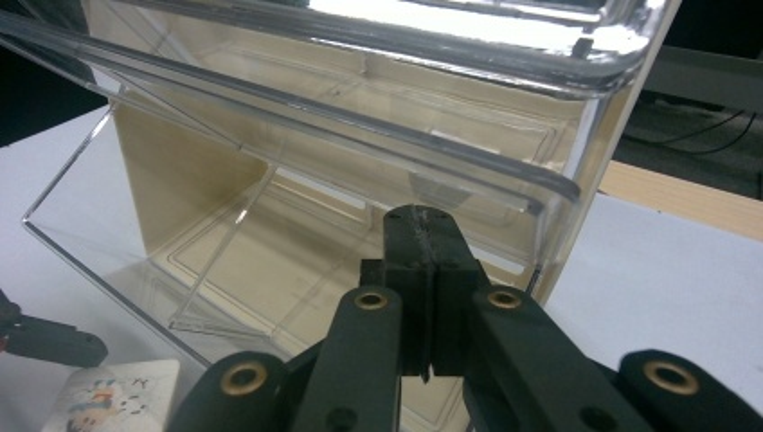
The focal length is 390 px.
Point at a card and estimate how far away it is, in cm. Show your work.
Location: (116, 402)
Endpoints: (60, 395), (173, 395)
Apparent size = 173 - 60 = 113 px
Actual size ~ 6.0 cm
Distance = focal length * actual size / apparent size = 390 * 6.0 / 113 = 20.7 cm
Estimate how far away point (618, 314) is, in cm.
25.9
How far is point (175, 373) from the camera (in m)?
0.207
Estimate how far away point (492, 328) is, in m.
0.065
